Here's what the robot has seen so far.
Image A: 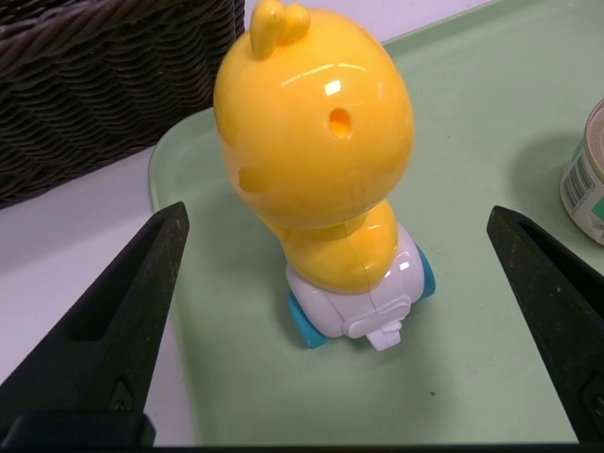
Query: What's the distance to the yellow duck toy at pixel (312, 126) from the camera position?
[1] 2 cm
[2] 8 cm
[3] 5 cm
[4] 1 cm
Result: 2
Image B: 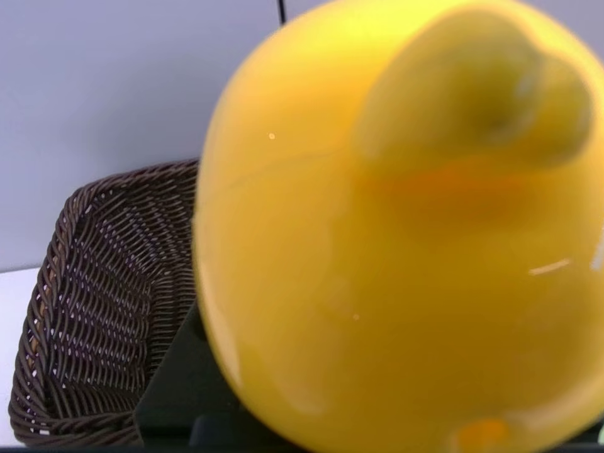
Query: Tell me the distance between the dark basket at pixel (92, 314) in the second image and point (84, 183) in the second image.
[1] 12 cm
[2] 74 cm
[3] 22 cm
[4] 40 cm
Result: 1
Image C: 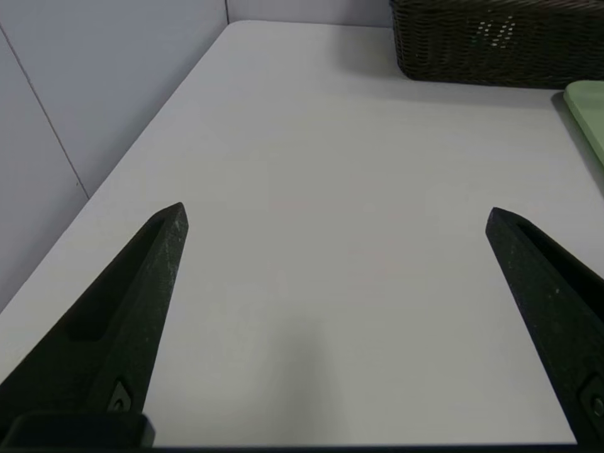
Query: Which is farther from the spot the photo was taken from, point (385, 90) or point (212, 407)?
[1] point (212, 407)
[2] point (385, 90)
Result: 2
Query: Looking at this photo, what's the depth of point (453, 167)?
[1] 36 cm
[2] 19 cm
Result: 1
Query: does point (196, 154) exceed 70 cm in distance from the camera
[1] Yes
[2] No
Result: 2
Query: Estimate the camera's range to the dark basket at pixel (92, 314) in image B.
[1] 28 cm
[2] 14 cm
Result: 1
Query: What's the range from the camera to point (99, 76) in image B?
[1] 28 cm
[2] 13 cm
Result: 1
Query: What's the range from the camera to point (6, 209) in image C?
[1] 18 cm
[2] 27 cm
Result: 2
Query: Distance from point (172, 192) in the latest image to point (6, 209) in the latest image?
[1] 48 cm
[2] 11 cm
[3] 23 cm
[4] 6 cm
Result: 2
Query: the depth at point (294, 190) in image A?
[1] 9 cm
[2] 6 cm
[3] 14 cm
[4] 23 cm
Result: 1
